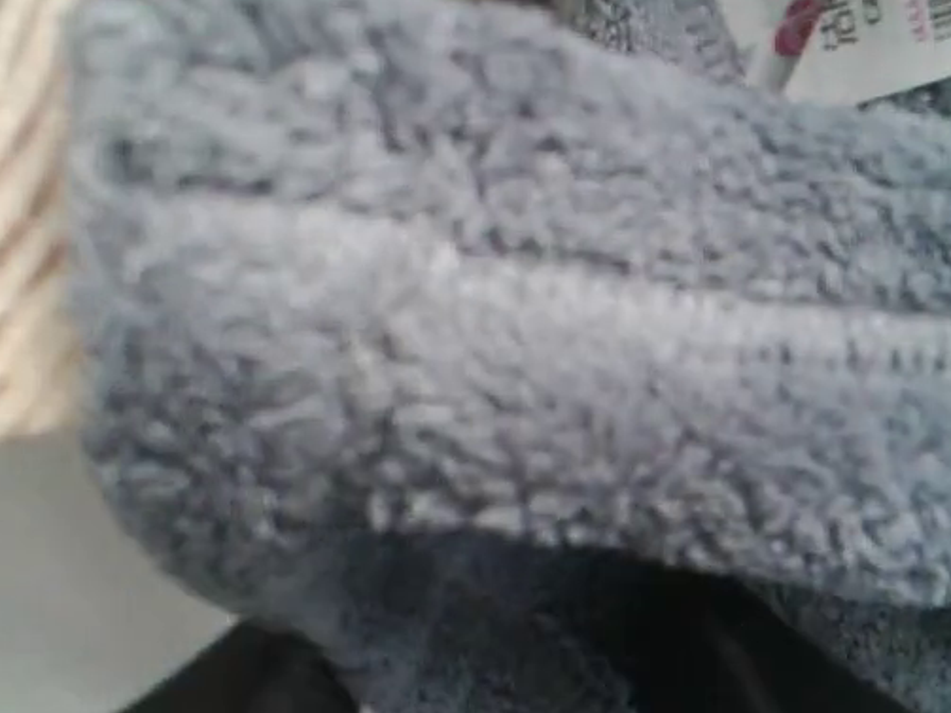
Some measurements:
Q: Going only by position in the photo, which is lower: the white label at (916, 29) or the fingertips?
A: the fingertips
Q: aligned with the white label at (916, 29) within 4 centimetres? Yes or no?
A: no
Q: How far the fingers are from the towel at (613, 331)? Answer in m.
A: about 0.06 metres
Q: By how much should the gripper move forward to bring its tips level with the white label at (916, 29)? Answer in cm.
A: about 4 centimetres
